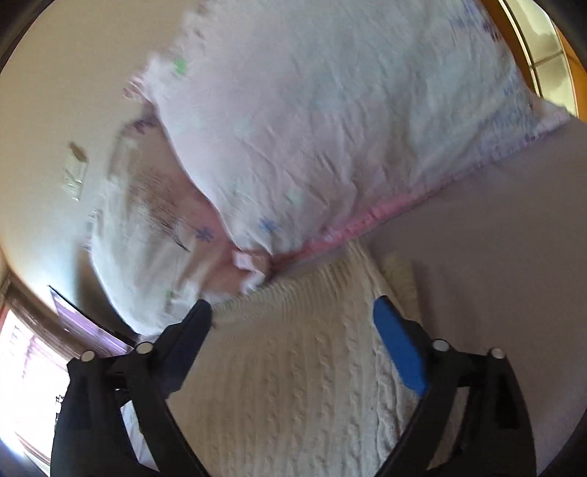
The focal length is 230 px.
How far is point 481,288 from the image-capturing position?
11.6cm

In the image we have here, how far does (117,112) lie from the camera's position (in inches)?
11.44

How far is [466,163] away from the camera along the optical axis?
0.535 feet

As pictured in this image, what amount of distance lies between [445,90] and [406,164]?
7.9 cm

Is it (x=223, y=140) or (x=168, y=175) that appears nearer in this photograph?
(x=223, y=140)

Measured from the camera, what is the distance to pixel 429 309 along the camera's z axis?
14.0cm

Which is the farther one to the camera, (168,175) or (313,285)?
(168,175)

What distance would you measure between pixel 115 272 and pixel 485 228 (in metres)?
0.576

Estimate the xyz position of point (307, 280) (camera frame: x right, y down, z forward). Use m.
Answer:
(0.016, 0.045, 0.242)

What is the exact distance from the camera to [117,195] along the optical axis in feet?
0.939

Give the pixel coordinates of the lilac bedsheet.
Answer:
[495, 257]

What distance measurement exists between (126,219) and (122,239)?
4.6cm

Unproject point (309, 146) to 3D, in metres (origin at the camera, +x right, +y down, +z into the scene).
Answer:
(0.014, -0.075, 0.172)

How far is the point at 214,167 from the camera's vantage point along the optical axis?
0.689 ft

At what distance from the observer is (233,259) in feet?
1.071

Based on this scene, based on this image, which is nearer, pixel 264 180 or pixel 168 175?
pixel 264 180

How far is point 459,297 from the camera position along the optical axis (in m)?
0.127

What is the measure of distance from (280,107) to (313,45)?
59 mm

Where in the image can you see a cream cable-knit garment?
[312,367]
